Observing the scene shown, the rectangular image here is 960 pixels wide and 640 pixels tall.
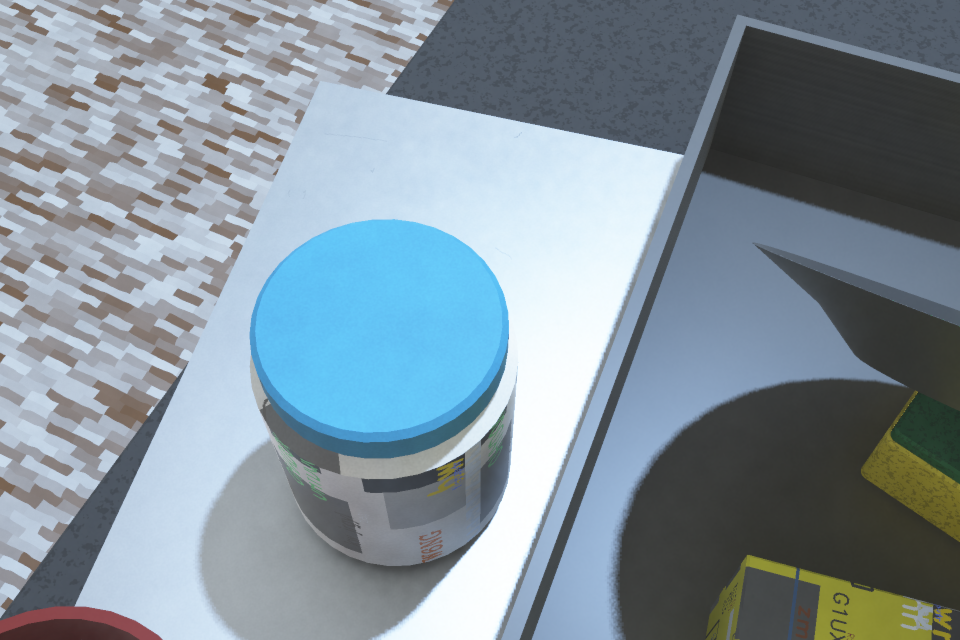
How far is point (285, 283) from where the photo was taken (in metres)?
0.304

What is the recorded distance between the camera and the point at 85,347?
1480mm

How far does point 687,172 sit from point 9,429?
128.3 cm

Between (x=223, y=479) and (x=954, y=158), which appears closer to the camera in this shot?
(x=223, y=479)

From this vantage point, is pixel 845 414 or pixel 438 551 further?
pixel 845 414

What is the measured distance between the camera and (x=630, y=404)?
39.7 centimetres

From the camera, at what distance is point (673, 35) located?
1.650 feet

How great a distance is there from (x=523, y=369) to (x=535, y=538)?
68mm

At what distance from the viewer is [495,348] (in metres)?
0.293

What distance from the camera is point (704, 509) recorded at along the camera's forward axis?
0.376 m

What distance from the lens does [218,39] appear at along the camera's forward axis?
1.791m

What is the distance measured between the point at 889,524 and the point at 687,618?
0.083m

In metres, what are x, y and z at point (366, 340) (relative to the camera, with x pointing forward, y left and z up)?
(0.294, 0.032, -0.006)

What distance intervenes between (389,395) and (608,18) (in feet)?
0.959

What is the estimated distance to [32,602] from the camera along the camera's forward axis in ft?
1.185

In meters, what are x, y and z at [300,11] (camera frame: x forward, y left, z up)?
(1.827, 0.314, 0.540)

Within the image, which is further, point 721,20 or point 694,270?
point 721,20
